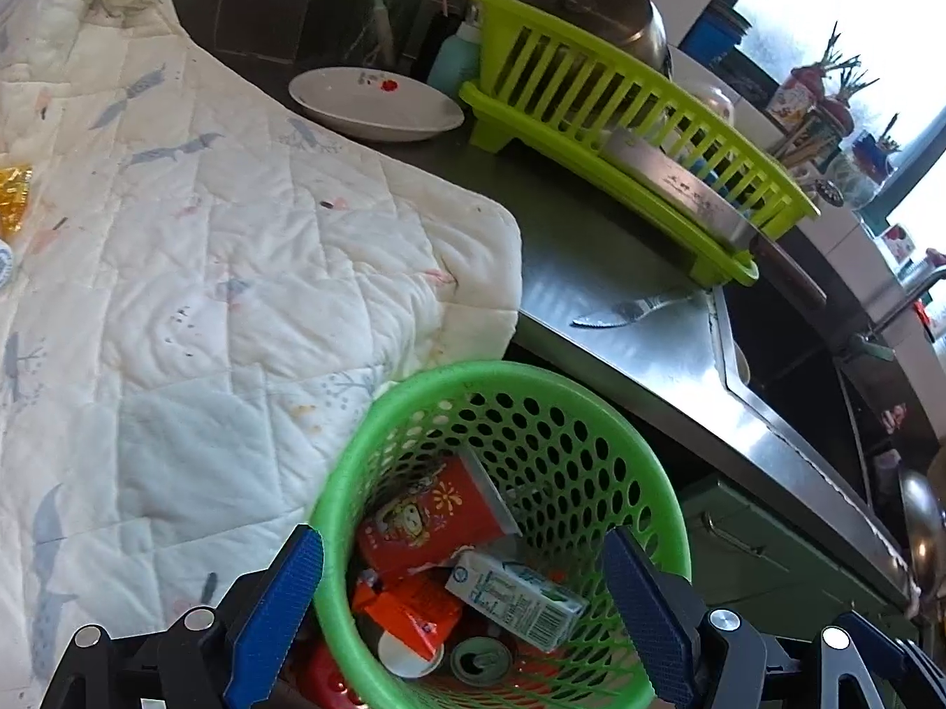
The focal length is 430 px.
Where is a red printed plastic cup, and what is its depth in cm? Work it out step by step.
Position in the image: (449, 510)
Endpoints: (410, 486), (449, 558)
Size in the image = √((449 - 410)² + (558 - 486)²) = 82 px
True size ≈ 6.4 cm
Depth = focal length × true size / size in the image = 430 × 6.4 / 82 = 33.6 cm
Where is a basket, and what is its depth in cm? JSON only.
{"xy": [573, 472], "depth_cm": 37.6}
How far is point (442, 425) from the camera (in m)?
0.34
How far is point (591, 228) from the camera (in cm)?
40.4
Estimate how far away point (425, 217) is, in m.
0.29
